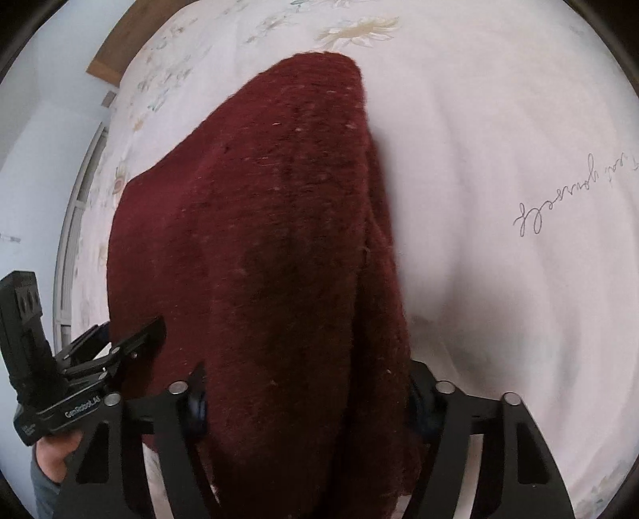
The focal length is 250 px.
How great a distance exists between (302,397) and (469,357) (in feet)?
0.242

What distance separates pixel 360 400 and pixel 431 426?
27 millimetres

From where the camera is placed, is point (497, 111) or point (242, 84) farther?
point (242, 84)

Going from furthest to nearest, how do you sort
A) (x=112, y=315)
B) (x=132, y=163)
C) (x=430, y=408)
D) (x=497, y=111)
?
(x=132, y=163)
(x=112, y=315)
(x=497, y=111)
(x=430, y=408)

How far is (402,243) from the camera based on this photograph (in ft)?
0.364

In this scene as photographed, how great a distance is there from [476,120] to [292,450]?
176 millimetres

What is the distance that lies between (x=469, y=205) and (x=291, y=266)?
8.8cm

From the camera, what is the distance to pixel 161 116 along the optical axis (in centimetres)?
32.8

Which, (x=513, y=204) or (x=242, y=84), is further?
(x=242, y=84)

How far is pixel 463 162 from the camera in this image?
0.099 meters

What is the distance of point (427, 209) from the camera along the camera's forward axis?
0.350 feet

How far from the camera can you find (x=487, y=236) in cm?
9.2

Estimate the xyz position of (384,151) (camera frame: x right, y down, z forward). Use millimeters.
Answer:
(38, -66, 120)

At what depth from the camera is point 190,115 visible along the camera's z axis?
25.1 centimetres

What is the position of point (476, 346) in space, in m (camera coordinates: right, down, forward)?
(0.071, 0.032, 0.089)

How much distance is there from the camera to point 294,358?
0.075m

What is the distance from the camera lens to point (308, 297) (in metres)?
0.076
